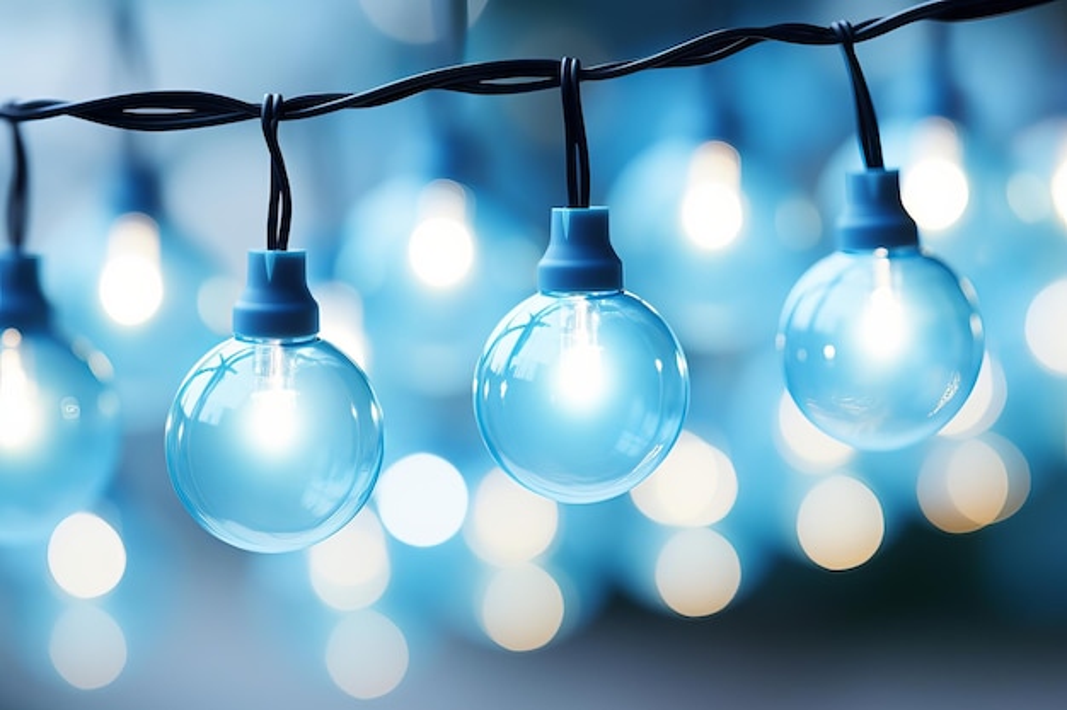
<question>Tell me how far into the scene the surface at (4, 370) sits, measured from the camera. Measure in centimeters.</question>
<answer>38.9 centimeters.</answer>
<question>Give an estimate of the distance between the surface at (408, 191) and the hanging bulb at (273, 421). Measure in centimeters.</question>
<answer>16.9 centimeters.</answer>
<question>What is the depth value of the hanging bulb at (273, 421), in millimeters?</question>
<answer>345 millimeters.</answer>
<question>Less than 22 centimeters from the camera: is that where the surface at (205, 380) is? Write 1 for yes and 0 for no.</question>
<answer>0</answer>
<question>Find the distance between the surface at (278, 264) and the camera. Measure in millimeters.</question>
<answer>364 millimeters.</answer>
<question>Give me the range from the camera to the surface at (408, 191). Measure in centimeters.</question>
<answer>50.4 centimeters.</answer>
